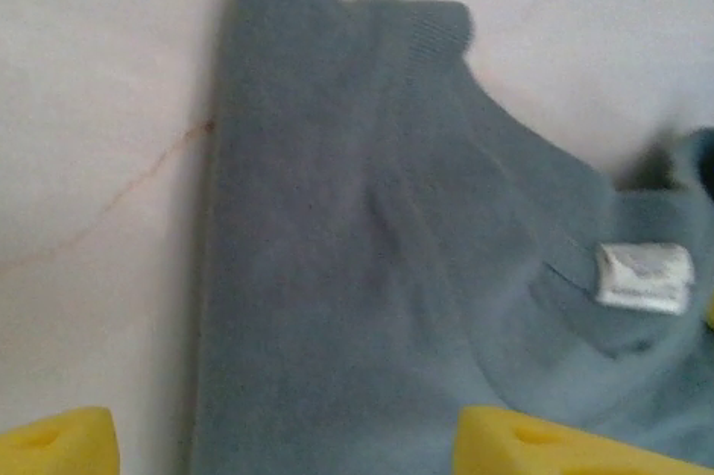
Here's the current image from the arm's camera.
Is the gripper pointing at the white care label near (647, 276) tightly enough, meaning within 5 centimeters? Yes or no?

no

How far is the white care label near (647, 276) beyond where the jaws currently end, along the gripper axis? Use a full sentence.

Counting only the direction the gripper points, the white care label near (647, 276) is ahead of the jaw tips by 2.8 inches.

